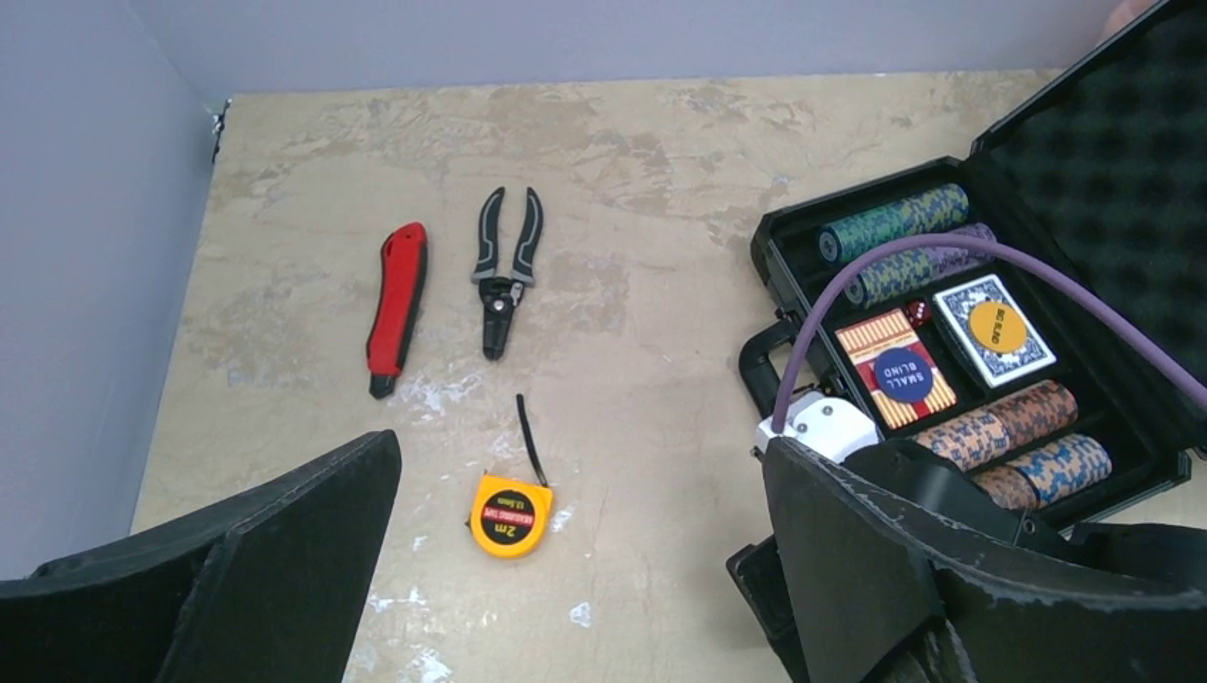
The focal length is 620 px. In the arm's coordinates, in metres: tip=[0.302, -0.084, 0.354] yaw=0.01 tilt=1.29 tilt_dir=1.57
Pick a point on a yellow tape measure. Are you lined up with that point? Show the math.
Yellow tape measure: pixel (513, 504)
Going straight down, the gripper lands at: (588, 576)
Offset right in the image ≈ -0.058 m
Offset up in the image ≈ 0.049 m
Image right, in the arm's axes = (cos(yaw), sin(yaw)) = (cos(0.01), sin(0.01)) = (1.000, 0.010)
Image up, in the arm's axes = (-sin(yaw), cos(yaw)) = (-0.010, 1.000)
Move = offset right * image right + offset up * image up = -0.058 * (1.000, 0.010) + 0.049 * (-0.010, 1.000) = (-0.058, 0.048) m
Target = tip + move = (0.302, -0.084) + (-0.058, 0.048) = (0.244, -0.036) m
Distance to move = sqrt((-0.058)^2 + 0.048^2) = 0.075 m
Lined up (within 0.02 m)? 0.075 >= 0.02, so no
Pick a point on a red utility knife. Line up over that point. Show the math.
Red utility knife: pixel (404, 249)
Going straight down, the gripper lands at: (588, 576)
Offset right in the image ≈ -0.166 m
Offset up in the image ≈ 0.269 m
Image right, in the arm's axes = (cos(yaw), sin(yaw)) = (cos(0.01), sin(0.01)) = (1.000, 0.010)
Image up, in the arm's axes = (-sin(yaw), cos(yaw)) = (-0.010, 1.000)
Move = offset right * image right + offset up * image up = -0.166 * (1.000, 0.010) + 0.269 * (-0.010, 1.000) = (-0.169, 0.267) m
Target = tip + move = (0.302, -0.084) + (-0.169, 0.267) = (0.133, 0.183) m
Distance to move = sqrt((-0.169)^2 + 0.267^2) = 0.316 m
Lined up already (within 0.02 m)? 0.316 >= 0.02, so no
